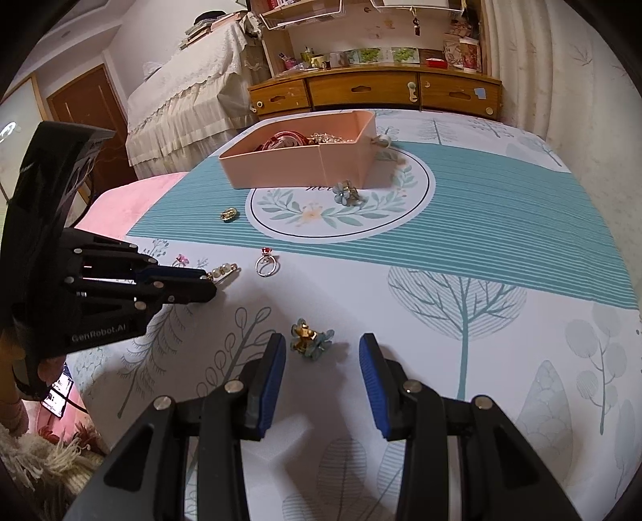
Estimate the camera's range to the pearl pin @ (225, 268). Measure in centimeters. 18.8 centimeters
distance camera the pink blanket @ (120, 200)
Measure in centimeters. 88.0 centimeters
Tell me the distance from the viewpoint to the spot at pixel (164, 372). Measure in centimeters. 14.0 centimeters
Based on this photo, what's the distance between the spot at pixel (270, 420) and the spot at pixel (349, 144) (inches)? 8.1 inches
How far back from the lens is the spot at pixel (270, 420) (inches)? 3.0 inches
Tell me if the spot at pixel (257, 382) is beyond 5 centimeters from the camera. yes
